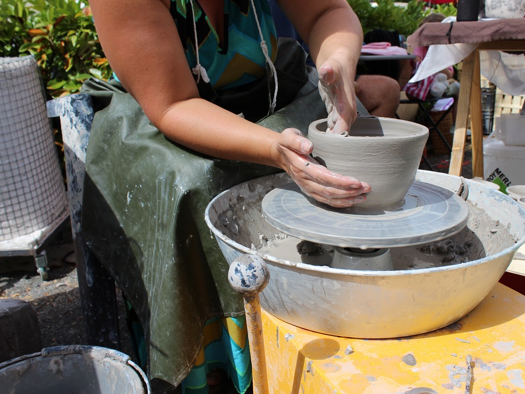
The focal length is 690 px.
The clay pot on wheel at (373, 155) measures 184 mm across.
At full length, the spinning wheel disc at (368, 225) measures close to 325 mm.
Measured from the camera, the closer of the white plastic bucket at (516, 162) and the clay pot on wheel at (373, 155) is the clay pot on wheel.
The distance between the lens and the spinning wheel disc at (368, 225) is 1090 mm.
